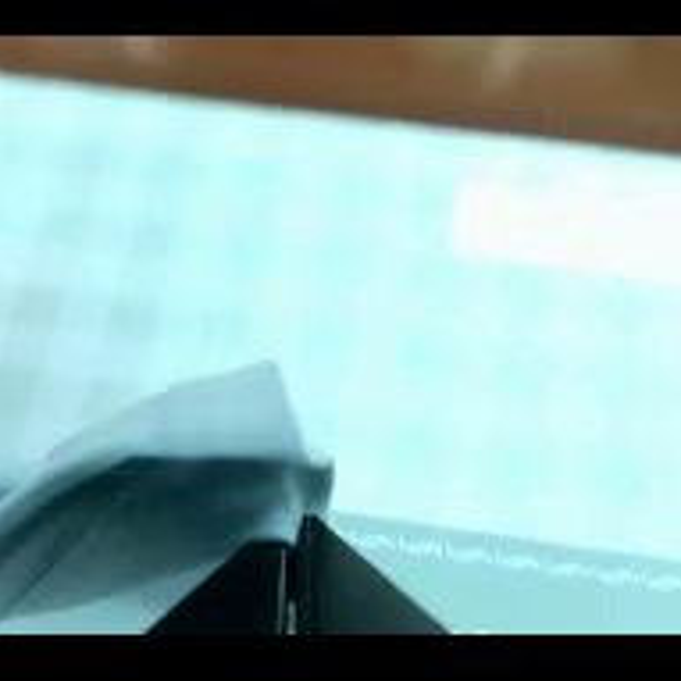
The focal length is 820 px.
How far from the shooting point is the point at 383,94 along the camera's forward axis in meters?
0.77

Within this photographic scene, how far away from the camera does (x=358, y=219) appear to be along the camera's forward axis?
716mm

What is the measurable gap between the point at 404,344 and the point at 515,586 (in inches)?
8.08

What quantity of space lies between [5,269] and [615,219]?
1.717ft

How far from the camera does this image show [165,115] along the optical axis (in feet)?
2.45

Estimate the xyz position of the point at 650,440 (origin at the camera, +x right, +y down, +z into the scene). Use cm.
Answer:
(24.2, 7.9, 65.4)

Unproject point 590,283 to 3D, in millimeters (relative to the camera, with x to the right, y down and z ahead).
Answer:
(210, -48, 709)

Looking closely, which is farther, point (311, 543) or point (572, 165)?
point (572, 165)

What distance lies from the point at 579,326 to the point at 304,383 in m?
0.23

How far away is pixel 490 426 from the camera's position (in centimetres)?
64.6

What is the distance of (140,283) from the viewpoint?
0.68m

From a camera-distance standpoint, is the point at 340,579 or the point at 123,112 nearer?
the point at 340,579

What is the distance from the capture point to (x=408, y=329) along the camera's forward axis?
67.6 cm

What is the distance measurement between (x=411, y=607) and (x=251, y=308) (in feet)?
1.78

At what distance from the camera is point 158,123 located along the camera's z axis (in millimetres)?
744

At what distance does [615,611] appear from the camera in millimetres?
594

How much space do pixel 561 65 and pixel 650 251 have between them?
0.672ft

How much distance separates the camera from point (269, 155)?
0.74 metres

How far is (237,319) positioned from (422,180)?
0.694 feet

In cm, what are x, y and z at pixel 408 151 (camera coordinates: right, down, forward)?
(6.0, -16.9, 74.8)
